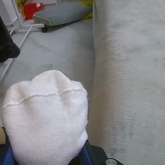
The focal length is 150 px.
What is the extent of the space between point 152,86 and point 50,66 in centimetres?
74.0

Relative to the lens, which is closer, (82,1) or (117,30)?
(117,30)

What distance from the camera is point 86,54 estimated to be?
92.0 cm

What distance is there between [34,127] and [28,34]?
3.920ft

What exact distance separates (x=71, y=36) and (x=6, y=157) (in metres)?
1.060

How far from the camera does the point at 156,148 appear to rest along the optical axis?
0.134 metres

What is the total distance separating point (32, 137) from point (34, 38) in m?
1.123

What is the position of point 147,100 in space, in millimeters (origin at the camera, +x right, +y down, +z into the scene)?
(83, 20, 179)

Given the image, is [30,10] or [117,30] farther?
[30,10]

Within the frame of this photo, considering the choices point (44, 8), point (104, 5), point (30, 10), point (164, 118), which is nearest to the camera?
point (164, 118)

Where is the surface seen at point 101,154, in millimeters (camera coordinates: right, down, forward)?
(14, 45, 89)

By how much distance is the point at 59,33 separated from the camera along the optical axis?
1.108 m

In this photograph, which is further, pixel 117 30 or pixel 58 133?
pixel 117 30

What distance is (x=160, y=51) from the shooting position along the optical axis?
0.234m

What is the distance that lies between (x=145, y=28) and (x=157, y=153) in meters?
0.249

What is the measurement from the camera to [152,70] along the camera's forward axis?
0.686 feet

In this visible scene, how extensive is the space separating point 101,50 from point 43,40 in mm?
796

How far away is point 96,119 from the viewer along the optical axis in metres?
0.228

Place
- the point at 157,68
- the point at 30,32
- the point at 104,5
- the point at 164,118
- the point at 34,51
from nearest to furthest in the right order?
the point at 164,118 → the point at 157,68 → the point at 104,5 → the point at 34,51 → the point at 30,32

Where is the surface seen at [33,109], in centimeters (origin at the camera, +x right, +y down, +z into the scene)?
(-3.0, 1.7, 9.1)

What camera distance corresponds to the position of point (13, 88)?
0.328ft

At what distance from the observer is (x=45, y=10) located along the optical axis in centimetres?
119.4

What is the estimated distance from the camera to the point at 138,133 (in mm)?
152
